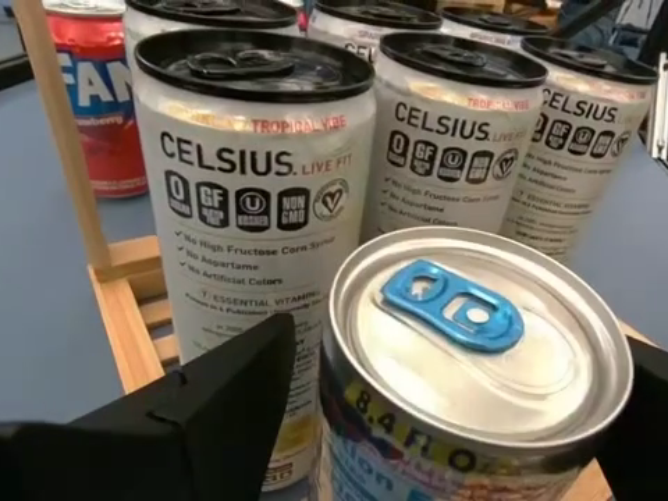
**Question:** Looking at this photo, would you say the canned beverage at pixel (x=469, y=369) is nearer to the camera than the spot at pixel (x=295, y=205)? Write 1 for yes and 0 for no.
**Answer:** 1

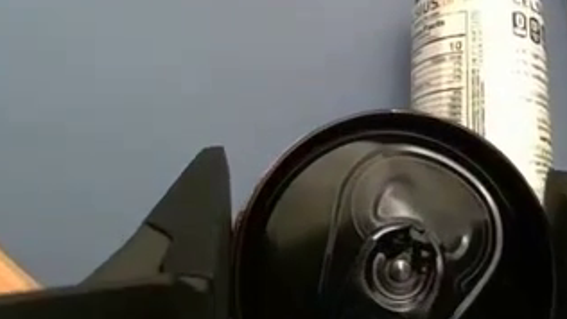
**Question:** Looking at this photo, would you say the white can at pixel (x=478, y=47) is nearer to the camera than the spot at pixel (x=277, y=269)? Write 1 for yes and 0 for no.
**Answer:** 0

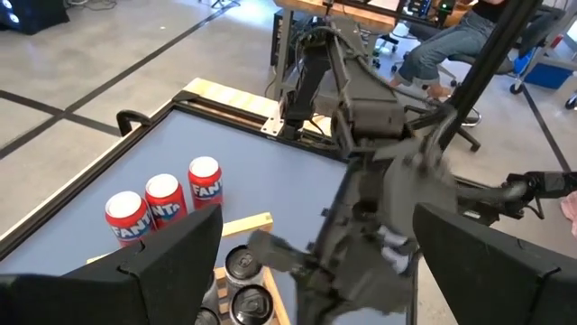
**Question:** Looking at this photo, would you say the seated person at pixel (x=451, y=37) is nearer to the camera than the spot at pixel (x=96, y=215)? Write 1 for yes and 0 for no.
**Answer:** 0

